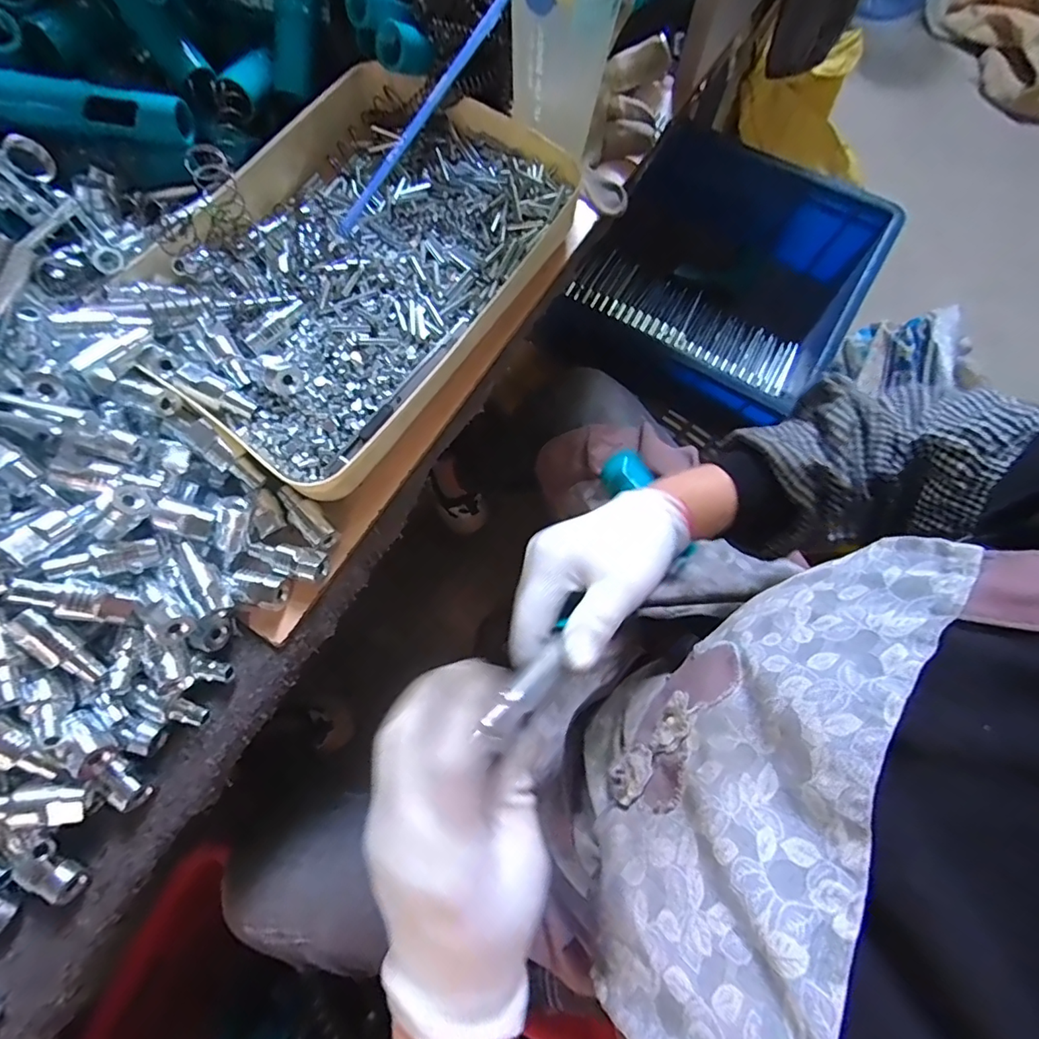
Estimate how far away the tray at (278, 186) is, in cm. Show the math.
Edge pixels: (560, 147), (251, 455)
Actual span ≈ 32.6 cm
Span in pixels = √((560 − 251)² + (455 − 147)²) = 436 px
Focal length ≈ 510 px
Distance from the camera = focal length × actual span / span in pixels = 510 × 32.6 / 436 = 38.1 cm
